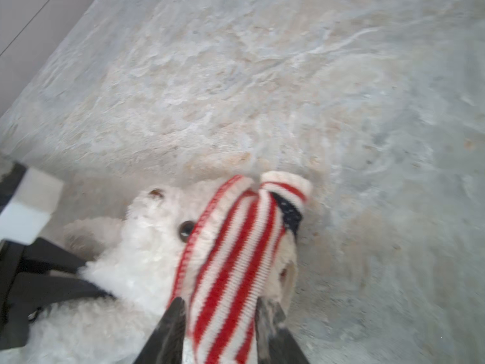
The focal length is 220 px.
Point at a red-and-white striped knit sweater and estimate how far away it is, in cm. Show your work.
Location: (239, 230)
Endpoints: (184, 250), (267, 276)
Apparent size = sqrt((267 - 184)^2 + (276 - 250)^2) = 87 px
Actual size ≈ 5.9 cm
Depth = focal length * actual size / apparent size = 220 * 5.9 / 87 = 14.9 cm
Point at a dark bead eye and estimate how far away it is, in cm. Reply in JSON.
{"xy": [186, 228], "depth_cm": 15.6}
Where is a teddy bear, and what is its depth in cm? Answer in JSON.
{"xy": [96, 331], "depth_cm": 16.6}
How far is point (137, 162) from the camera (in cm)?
32.5
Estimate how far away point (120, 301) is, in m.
0.18
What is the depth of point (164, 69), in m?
0.39
